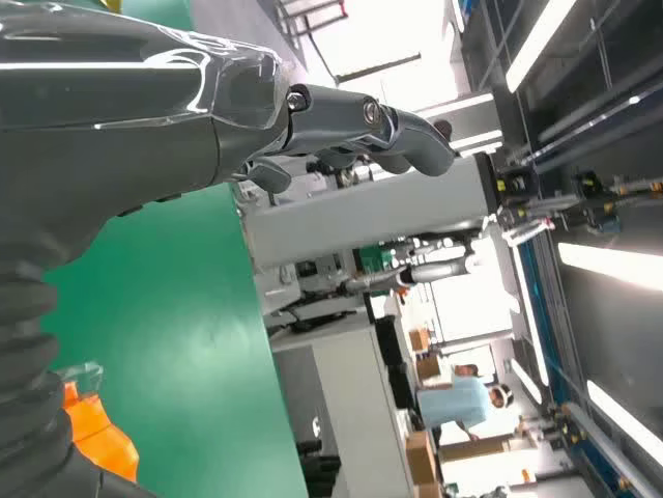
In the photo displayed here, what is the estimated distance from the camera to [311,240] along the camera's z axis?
1.654 meters

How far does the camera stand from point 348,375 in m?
2.374

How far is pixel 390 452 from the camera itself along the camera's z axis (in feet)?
7.571

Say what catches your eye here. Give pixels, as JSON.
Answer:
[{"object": "bottle", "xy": [95, 430]}]

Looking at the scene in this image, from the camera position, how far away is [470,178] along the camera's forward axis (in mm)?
1491

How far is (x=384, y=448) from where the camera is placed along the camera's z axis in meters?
2.314

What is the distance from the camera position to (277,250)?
1.692 meters

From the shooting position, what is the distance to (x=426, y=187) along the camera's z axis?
153.3cm

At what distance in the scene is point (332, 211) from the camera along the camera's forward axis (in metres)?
1.633

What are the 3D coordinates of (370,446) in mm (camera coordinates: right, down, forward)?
(206, 1033, 2333)

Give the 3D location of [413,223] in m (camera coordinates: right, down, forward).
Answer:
(0.287, -0.088, 1.545)
